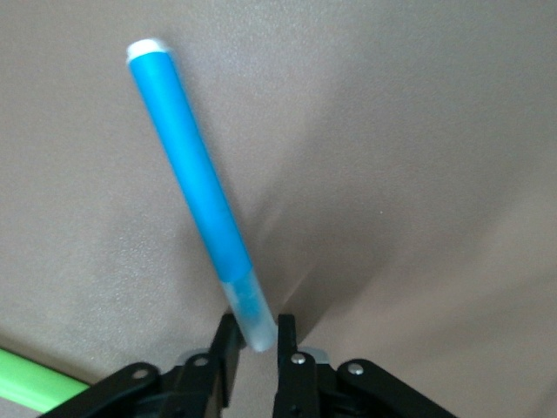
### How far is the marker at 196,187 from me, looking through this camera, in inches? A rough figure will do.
5

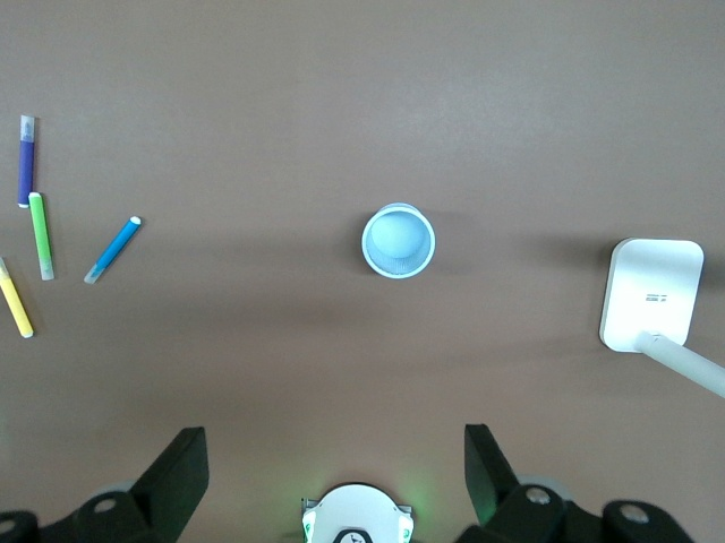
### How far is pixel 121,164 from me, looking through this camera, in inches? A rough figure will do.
25

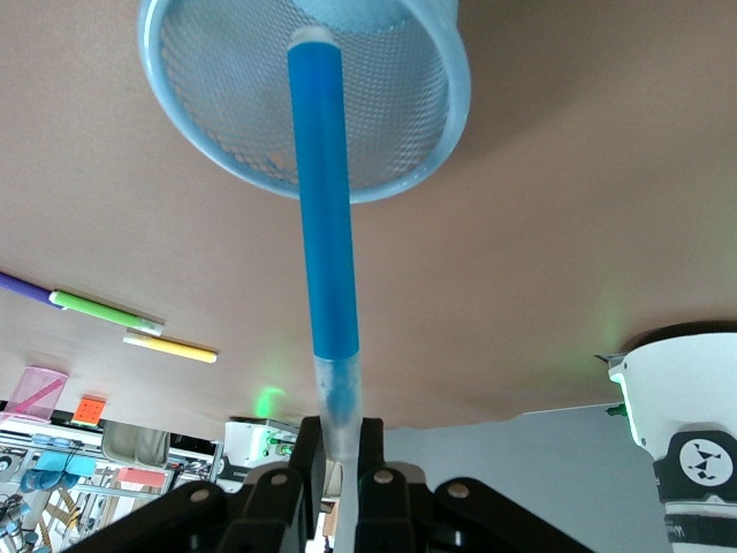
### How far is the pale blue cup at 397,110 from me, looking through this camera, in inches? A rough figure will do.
7

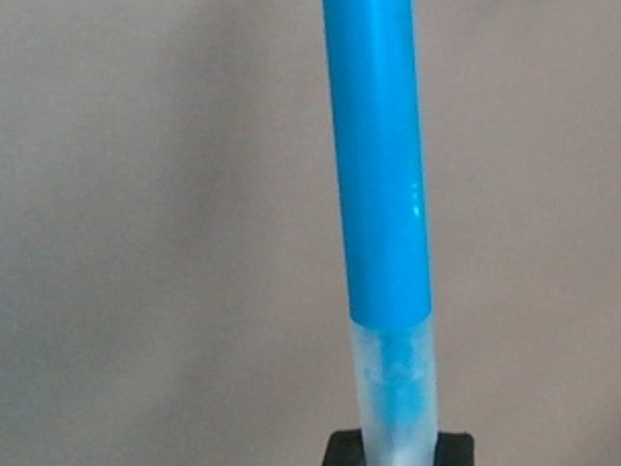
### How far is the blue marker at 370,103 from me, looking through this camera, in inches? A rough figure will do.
5

